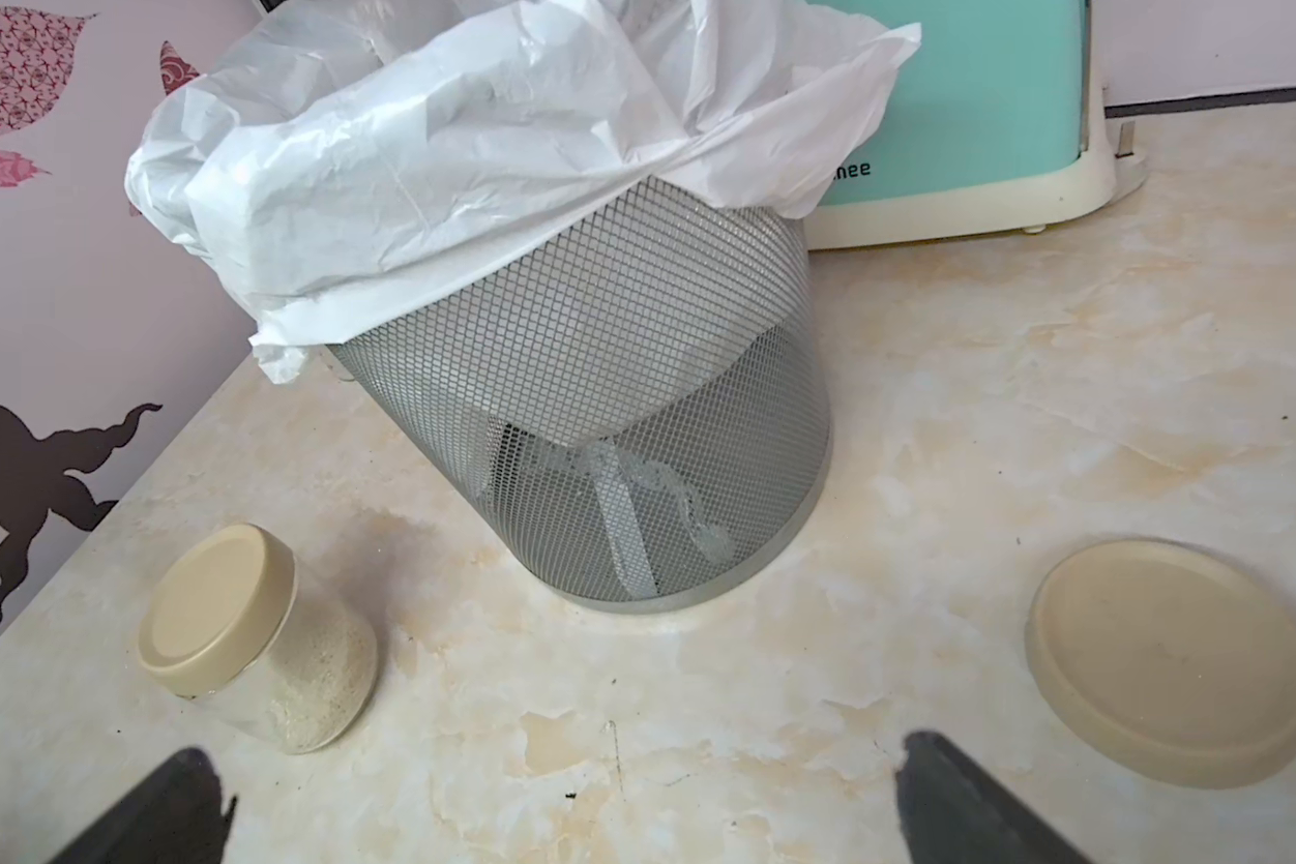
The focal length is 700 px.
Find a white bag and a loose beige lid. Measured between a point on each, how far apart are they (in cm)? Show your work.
White bag: at (472, 158), depth ≈ 18.3 cm
Loose beige lid: at (1166, 659), depth ≈ 26.6 cm
Difference in the image plane ≈ 29.7 cm
Depth difference = 26.6 − 18.3 = 8.3 cm
Total distance = √(difference in the image plane² + depth difference²) = √(29.7² + 8.3²) = 30.8 cm
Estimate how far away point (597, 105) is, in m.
0.183
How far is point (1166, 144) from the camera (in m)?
0.447
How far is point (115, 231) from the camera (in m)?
0.722
